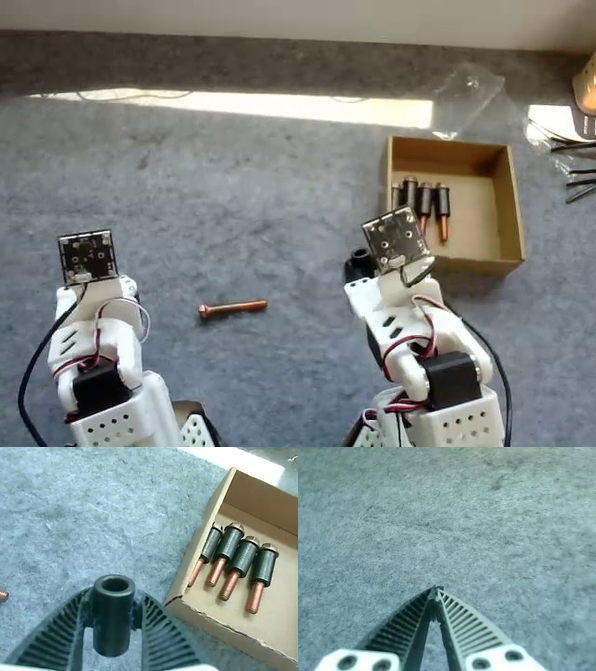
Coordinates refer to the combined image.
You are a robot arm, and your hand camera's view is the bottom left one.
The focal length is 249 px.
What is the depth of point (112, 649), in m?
0.122
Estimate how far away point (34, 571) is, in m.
0.233
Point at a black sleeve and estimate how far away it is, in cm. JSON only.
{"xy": [110, 628], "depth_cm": 11.7}
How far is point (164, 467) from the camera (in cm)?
30.8
